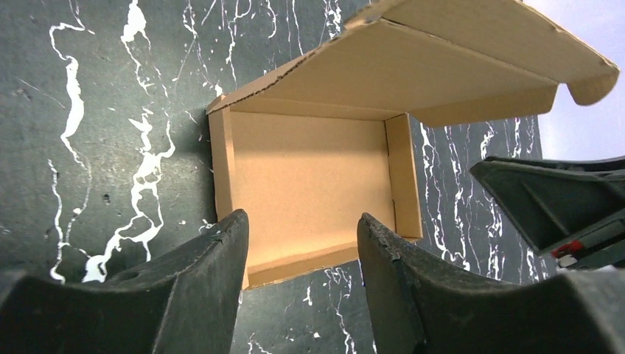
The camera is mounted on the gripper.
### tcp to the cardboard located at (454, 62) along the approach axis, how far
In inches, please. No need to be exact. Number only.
3

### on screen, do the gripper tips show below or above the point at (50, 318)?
above

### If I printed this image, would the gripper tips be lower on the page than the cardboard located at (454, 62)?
yes

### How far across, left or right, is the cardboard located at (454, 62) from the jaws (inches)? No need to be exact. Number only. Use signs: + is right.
3

